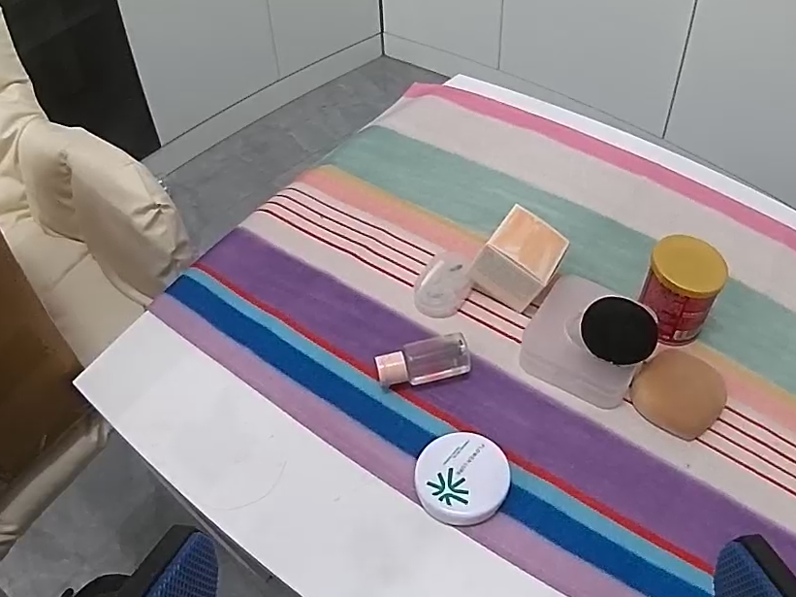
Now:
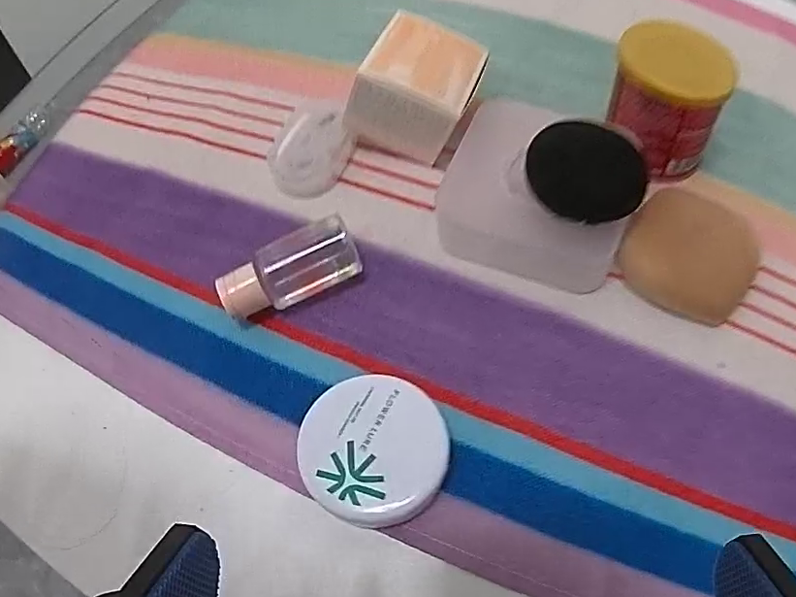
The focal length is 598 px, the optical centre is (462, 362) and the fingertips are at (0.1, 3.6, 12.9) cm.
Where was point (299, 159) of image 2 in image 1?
[434, 292]
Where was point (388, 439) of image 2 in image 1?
[474, 471]
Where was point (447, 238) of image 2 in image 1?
[525, 361]
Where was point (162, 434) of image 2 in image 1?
[316, 446]
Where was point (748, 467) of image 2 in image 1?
[699, 531]
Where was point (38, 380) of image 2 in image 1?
[218, 392]
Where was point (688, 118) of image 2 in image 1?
[690, 304]
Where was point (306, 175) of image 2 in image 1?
[438, 303]
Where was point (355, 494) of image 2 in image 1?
[449, 499]
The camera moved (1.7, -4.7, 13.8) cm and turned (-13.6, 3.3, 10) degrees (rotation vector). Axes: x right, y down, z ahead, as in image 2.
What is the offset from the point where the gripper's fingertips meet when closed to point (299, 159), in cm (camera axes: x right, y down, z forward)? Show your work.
In image 1: (434, 292)
Lens distortion: too large to triangulate
Depth ≈ 26.9 cm
Right of the camera ≈ -7.9 cm
Down from the camera ≈ -9.8 cm
From the fingertips = (right, down, depth) - fingertips = (-7.9, -9.8, 26.9) - (0.1, 3.6, 12.9) = (-8.0, -13.4, 14.0) cm
Between the fingers? no
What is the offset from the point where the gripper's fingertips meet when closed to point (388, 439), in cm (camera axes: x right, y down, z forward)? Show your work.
In image 1: (474, 471)
Lens distortion: small
With the camera's turn undone = (474, 471) rotated by (13.6, -3.3, -10) degrees = (446, 328)
Parallax in y = 328 - 439 = -111 px
Pixels from centre = 328 - 362 = -34 px
Depth = (focal length * move down - pixels from centre * move ahead) / parallax = (598 * (-4.7) - (-34) * 13.8) / (-111) = (-2810.6 - (-469.2)) / (-111) = -2341.4 / (-111) = 21.1 cm
Right of the camera = (x - centre x) * depth / focal length = (388 - 462) * 21.1 / 598 = -2.6 cm
Down from the camera = (y - centre y) * depth / focal length = (439 - 362) * 21.1 / 598 = 2.7 cm
From the fingertips = (right, down, depth) - fingertips = (-2.6, 2.7, 21.1) - (0.1, 3.6, 12.9) = (-2.7, -0.9, 8.2) cm
Between the fingers? no
